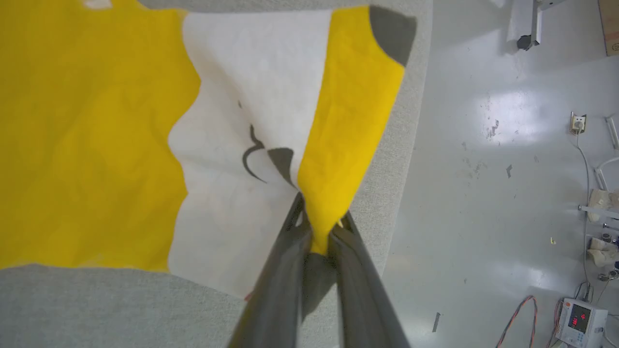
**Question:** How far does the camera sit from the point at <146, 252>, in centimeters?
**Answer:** 13.4 centimeters.

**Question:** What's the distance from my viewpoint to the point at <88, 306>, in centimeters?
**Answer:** 14.0 centimeters.

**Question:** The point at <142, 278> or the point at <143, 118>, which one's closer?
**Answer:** The point at <143, 118>.

